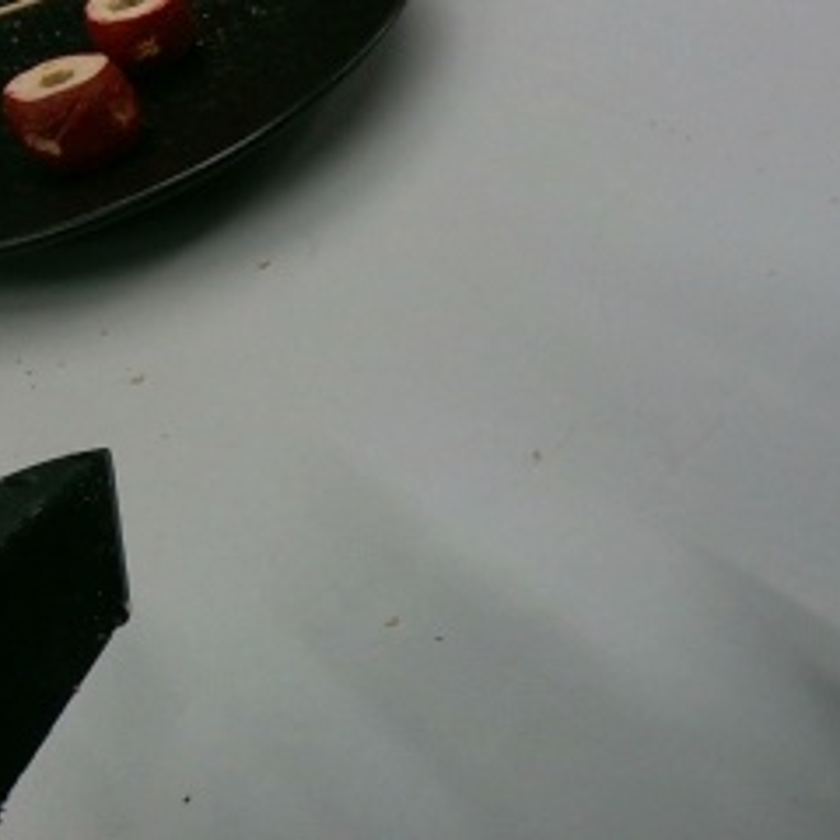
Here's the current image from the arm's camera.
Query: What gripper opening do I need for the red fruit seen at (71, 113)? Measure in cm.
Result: About 2.9cm, judging by the image.
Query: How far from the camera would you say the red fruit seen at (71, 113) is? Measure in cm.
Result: That's 17.9cm.
